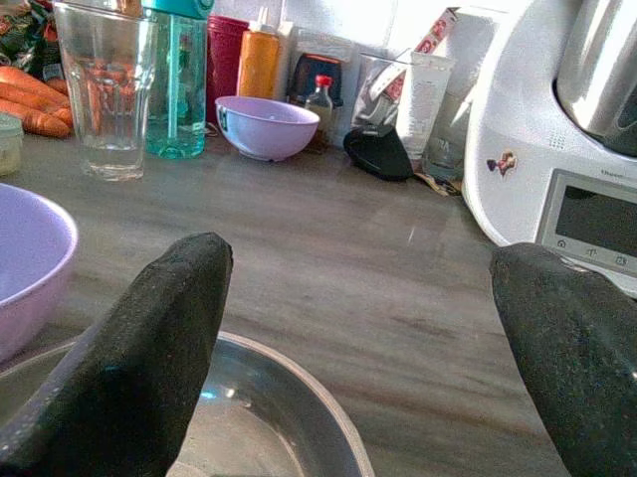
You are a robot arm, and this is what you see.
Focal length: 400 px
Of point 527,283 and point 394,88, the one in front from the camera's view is point 527,283.
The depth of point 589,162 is 15.5 inches.
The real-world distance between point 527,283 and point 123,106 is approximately 15.0 inches.
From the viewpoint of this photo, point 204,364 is 3.2 inches away.
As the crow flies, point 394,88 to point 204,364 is 22.7 inches.
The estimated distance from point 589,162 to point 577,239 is 3.4 inches.
